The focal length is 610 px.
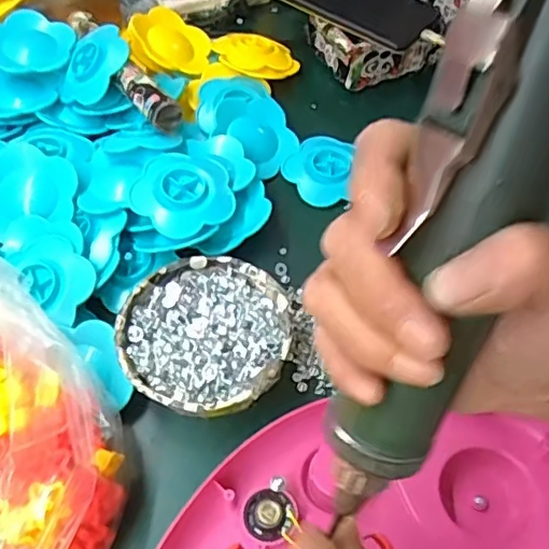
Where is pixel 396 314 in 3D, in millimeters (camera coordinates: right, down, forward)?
(37, 12, 184)

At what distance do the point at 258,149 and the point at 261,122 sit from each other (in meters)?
0.028

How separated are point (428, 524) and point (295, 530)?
7.8 cm

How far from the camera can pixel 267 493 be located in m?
0.342

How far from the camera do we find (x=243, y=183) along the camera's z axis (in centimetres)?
50.3

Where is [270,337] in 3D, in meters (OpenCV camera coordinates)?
(-0.002, 0.043, 0.423)

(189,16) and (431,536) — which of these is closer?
(431,536)

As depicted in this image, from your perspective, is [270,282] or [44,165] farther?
[44,165]

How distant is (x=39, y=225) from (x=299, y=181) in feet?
0.704

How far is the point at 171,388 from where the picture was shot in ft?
1.294

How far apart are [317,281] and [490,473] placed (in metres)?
0.241

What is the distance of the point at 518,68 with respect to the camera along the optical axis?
15.9 centimetres

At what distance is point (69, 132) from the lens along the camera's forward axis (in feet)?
1.800

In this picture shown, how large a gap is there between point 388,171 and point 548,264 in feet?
0.173

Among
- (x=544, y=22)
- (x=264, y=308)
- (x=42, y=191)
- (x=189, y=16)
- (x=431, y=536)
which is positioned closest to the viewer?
(x=544, y=22)

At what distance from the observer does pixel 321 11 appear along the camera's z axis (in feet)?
1.924

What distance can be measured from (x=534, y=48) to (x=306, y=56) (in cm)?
51.3

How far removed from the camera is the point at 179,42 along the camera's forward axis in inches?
24.30

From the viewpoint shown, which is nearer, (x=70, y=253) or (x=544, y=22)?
(x=544, y=22)

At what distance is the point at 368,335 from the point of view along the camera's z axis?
19.6 centimetres

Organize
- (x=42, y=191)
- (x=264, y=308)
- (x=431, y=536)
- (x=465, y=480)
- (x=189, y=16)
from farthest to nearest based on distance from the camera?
1. (x=189, y=16)
2. (x=42, y=191)
3. (x=264, y=308)
4. (x=465, y=480)
5. (x=431, y=536)

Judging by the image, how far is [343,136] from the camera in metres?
0.593

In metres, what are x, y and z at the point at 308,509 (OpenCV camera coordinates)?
(0.019, 0.132, 0.342)
